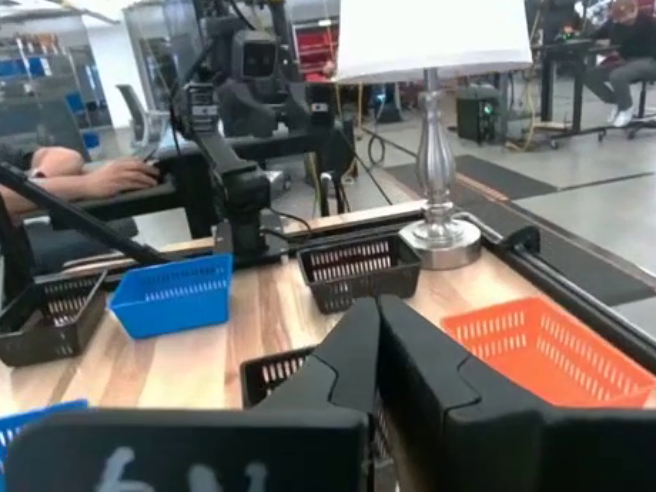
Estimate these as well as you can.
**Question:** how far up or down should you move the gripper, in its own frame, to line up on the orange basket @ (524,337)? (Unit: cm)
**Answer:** You'd move 22.2 centimetres down.

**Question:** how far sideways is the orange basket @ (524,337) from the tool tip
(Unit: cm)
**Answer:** Maybe 20.1 centimetres to the right.

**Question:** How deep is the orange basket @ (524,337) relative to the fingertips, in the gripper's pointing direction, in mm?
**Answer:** 336 millimetres from the fingertips.

